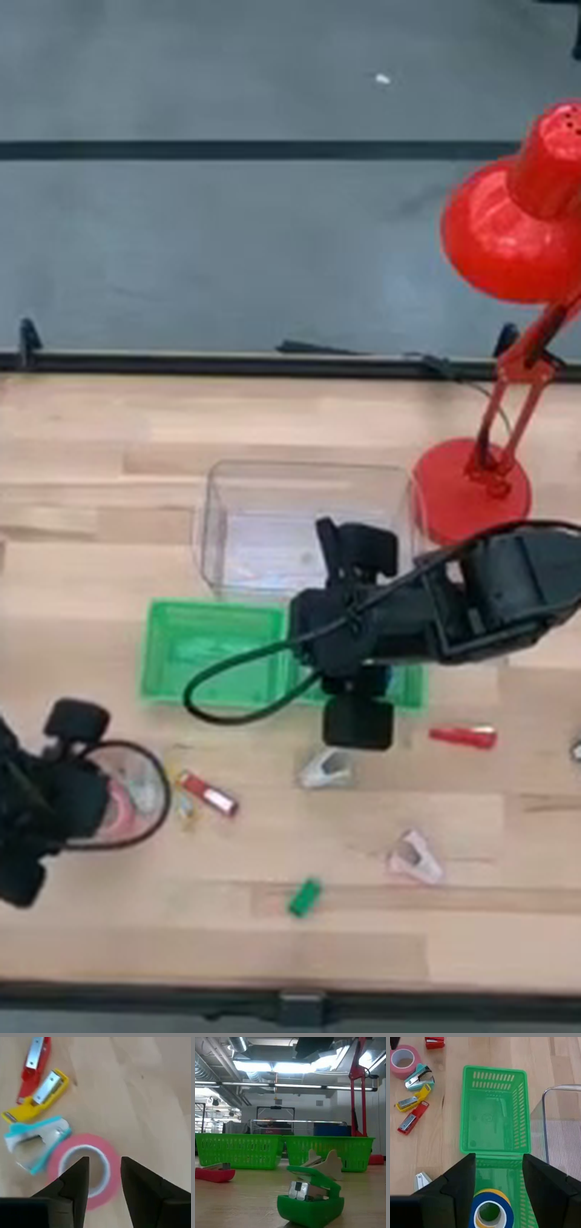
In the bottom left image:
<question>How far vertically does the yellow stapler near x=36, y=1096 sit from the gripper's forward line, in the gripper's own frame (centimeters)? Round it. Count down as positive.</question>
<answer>-3</answer>
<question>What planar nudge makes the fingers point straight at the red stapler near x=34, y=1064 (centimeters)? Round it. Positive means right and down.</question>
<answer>[-6, -6]</answer>
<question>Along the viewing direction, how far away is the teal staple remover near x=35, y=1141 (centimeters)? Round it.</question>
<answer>17</answer>
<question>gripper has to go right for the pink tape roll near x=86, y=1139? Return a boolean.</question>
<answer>false</answer>
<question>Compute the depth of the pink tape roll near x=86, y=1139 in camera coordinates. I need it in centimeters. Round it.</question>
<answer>16</answer>
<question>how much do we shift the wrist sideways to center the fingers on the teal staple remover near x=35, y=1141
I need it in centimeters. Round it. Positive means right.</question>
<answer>-6</answer>
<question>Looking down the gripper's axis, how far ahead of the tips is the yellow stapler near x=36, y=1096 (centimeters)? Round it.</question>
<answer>7</answer>
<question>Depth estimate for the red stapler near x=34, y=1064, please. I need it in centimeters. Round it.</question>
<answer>17</answer>
